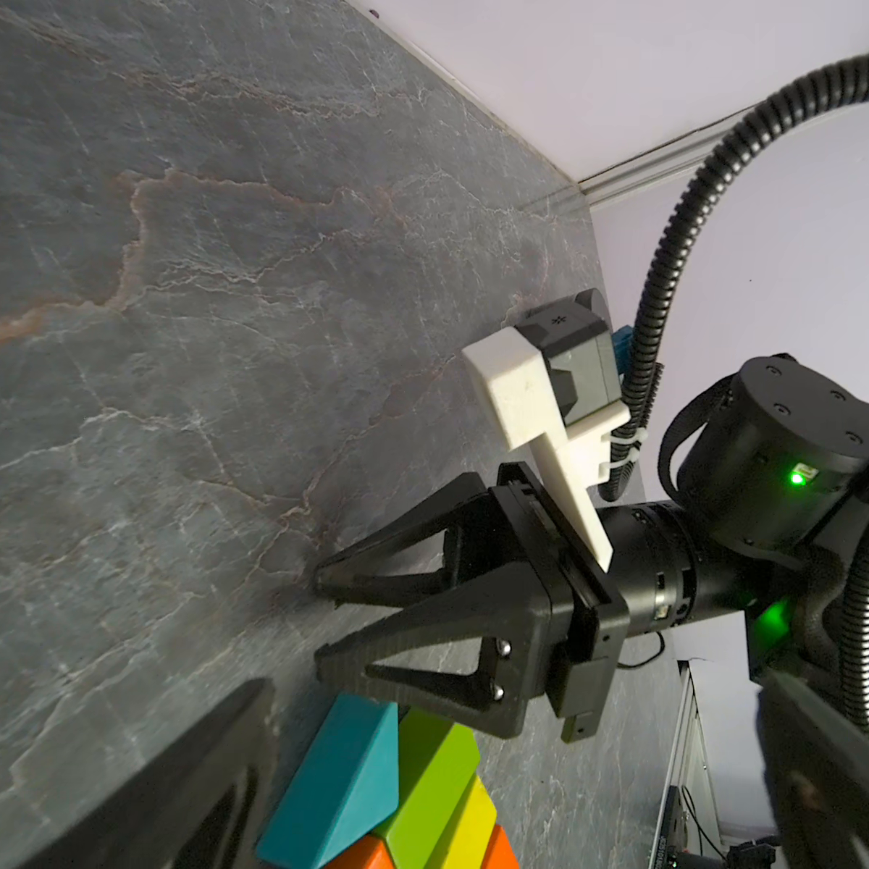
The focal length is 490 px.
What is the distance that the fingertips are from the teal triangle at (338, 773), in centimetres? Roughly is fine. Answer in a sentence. The gap is 12 centimetres.
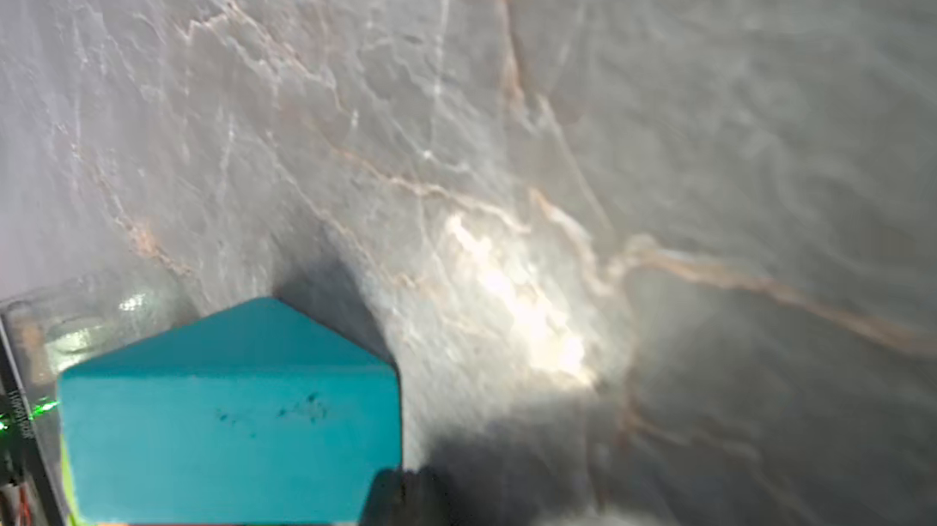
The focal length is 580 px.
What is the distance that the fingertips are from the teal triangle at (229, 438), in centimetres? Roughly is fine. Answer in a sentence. The gap is 3 centimetres.
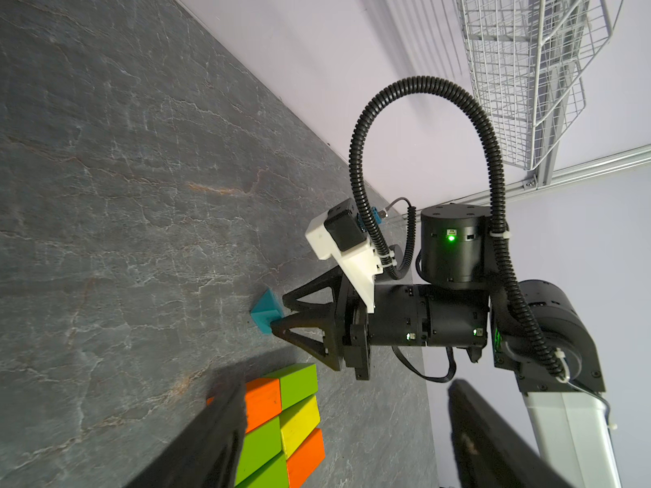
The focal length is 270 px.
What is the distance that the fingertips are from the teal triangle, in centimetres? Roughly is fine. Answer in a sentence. The gap is 22 centimetres.
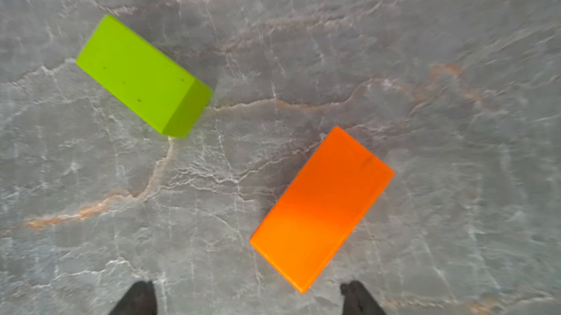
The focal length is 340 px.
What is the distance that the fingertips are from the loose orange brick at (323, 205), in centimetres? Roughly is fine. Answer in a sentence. The gap is 6 centimetres.
